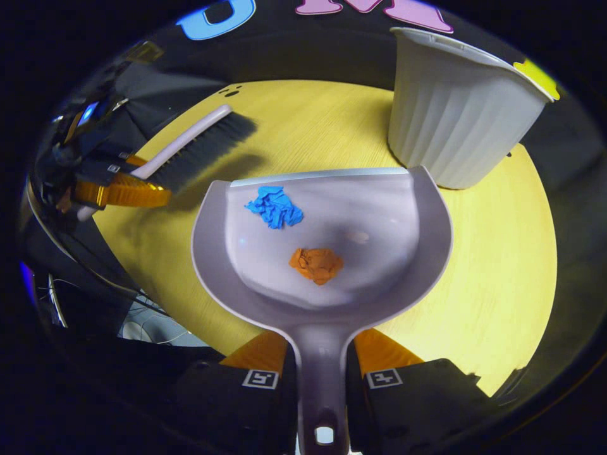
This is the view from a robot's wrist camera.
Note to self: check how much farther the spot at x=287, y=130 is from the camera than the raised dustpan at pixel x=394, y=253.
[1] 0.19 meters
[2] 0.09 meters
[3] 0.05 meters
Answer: 1
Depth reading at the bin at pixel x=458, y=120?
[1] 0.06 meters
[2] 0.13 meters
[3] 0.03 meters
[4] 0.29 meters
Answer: 2
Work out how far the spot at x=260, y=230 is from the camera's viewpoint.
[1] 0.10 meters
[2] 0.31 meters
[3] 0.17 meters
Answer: 3
